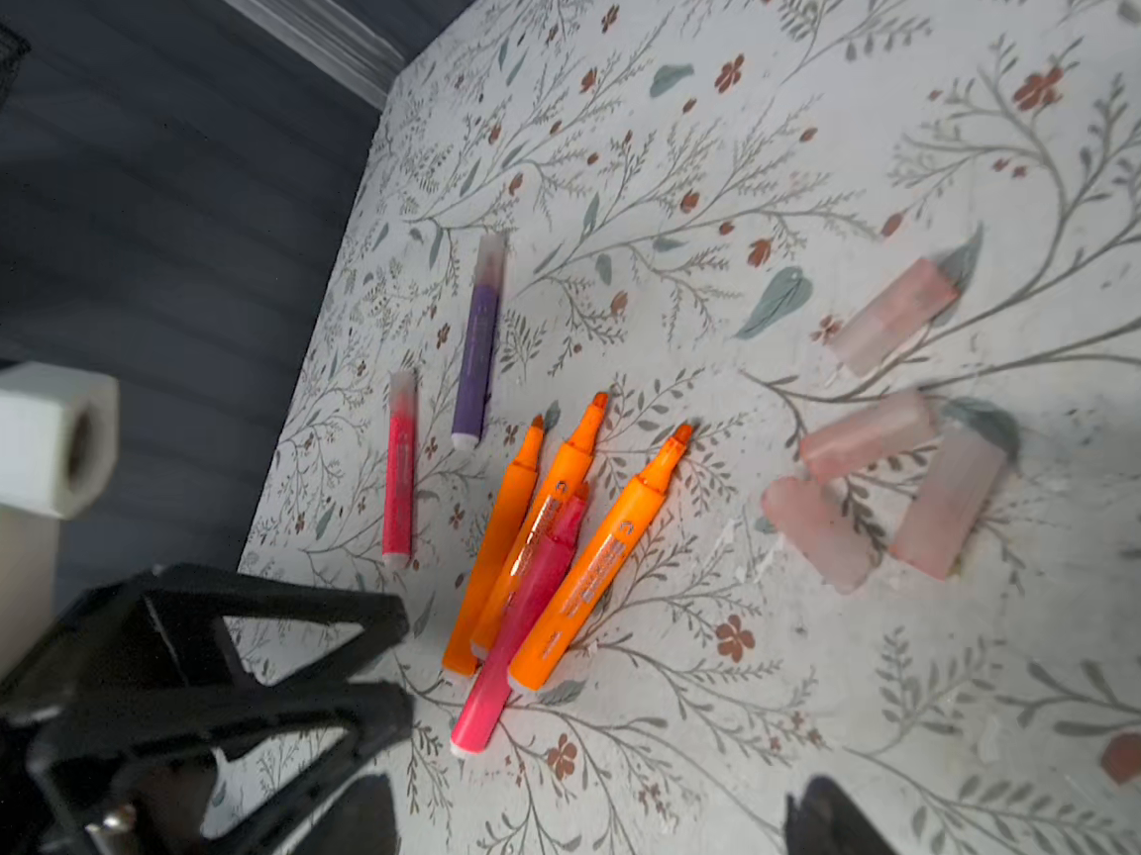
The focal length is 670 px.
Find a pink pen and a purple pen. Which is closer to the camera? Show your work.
Pink pen: pixel (552, 558), depth ≈ 27.8 cm
Purple pen: pixel (479, 339), depth ≈ 38.6 cm
Compare the depths: 27.8 < 38.6
Closer to the camera: pink pen
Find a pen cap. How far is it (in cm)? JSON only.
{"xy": [915, 298], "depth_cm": 19.4}
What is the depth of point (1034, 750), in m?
0.151
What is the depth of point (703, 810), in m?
0.206
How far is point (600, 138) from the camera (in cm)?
37.4
